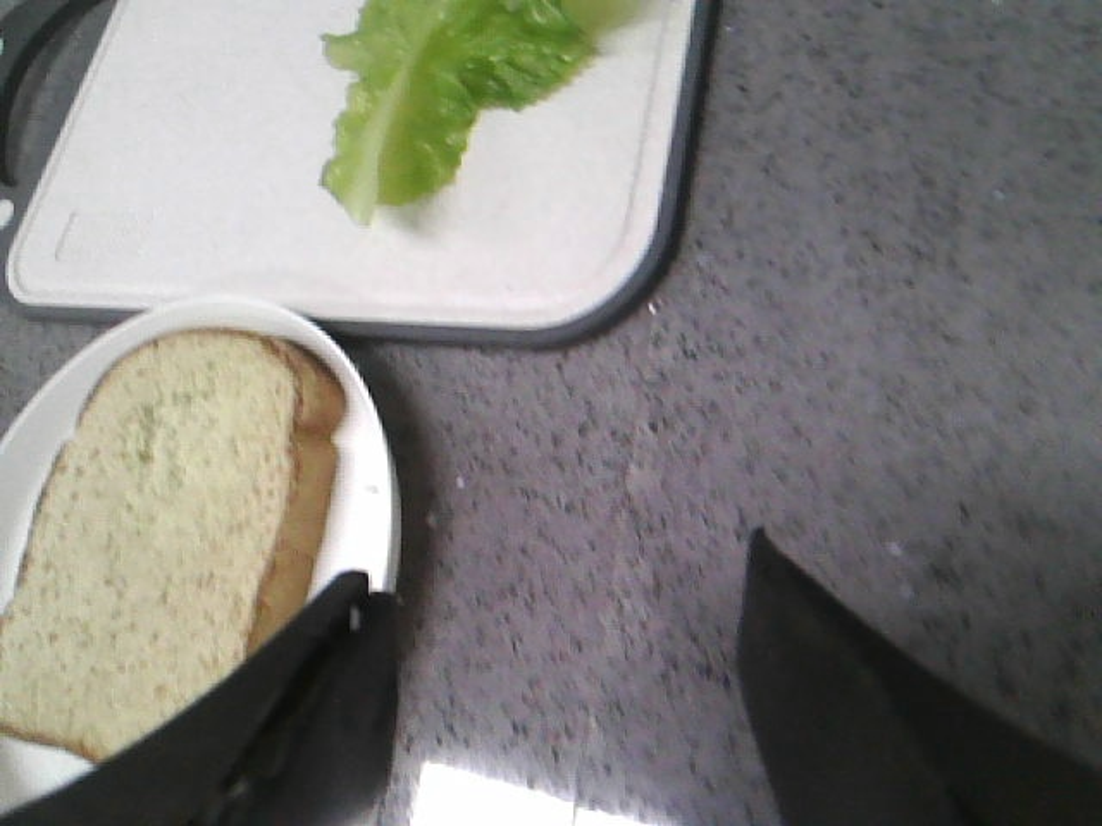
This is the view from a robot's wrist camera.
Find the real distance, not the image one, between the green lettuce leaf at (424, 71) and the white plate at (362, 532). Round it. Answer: 17 cm
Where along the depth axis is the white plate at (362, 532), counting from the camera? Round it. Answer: 27 cm
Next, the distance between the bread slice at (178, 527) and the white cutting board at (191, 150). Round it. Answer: 18 cm
